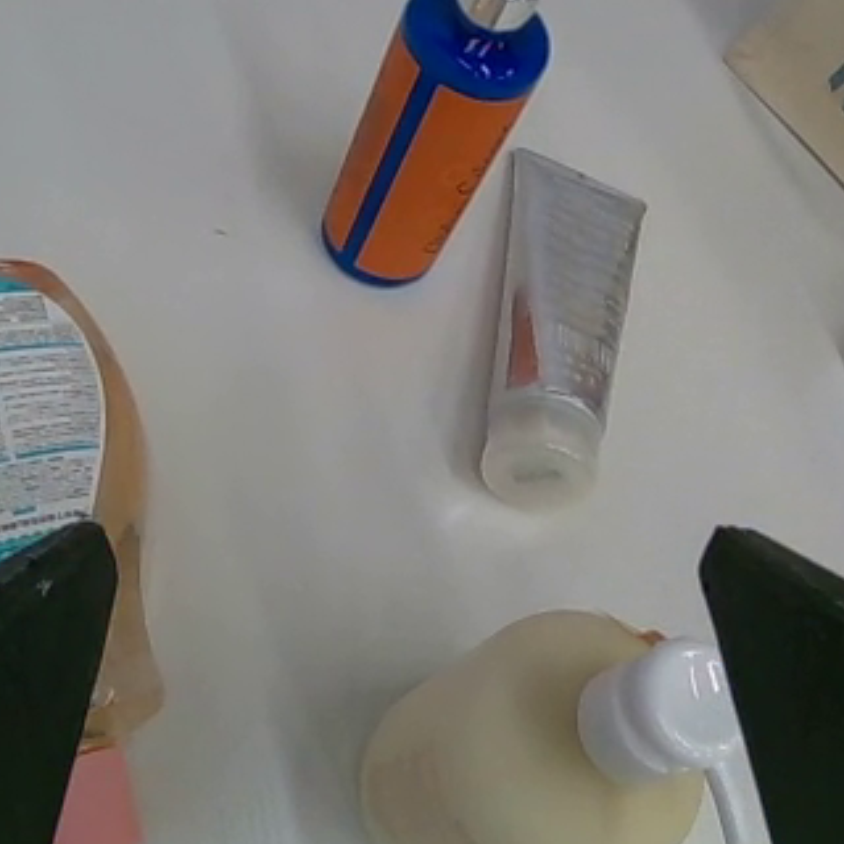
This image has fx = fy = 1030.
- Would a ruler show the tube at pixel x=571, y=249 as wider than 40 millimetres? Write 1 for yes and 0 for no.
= 1
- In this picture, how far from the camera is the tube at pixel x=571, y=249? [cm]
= 49.0
